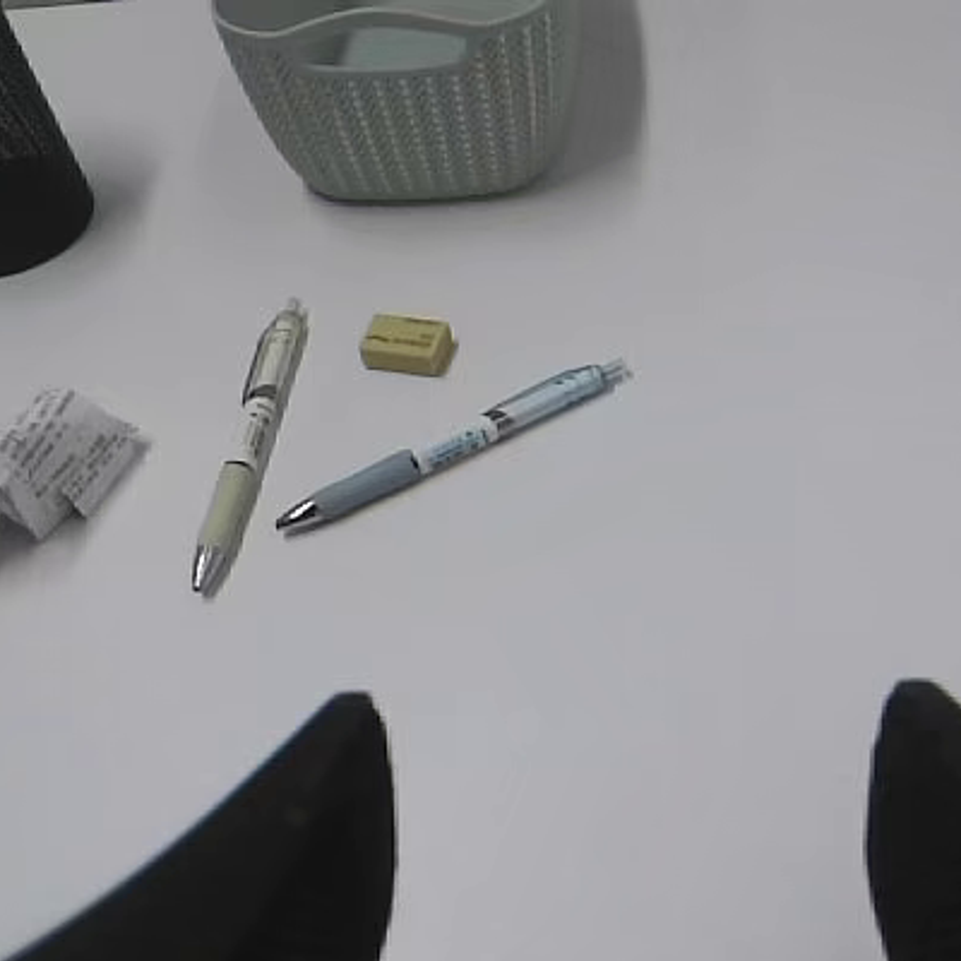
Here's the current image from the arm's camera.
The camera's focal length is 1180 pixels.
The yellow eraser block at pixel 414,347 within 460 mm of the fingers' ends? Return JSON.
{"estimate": true}
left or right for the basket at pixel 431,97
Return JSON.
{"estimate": "left"}
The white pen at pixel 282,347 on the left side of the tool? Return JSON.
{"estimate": true}
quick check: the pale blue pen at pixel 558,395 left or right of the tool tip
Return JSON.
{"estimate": "left"}
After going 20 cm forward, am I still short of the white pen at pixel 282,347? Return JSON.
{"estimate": true}
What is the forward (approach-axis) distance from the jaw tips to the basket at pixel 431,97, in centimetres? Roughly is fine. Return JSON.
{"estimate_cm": 41}
